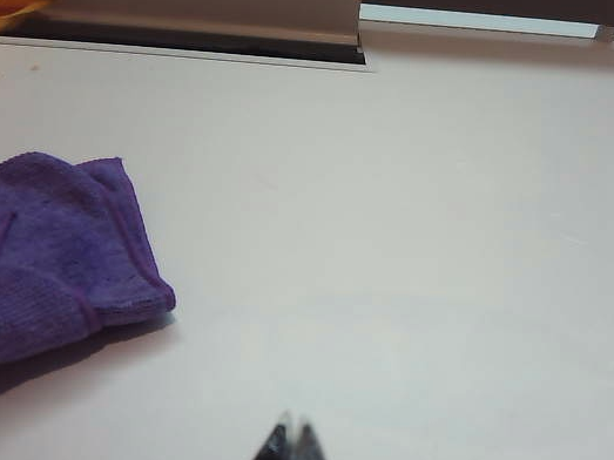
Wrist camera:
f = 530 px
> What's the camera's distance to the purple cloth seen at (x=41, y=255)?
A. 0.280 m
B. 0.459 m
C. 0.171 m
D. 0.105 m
A
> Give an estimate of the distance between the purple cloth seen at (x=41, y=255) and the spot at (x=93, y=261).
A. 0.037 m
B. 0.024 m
B
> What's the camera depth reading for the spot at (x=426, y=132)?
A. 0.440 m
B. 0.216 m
A
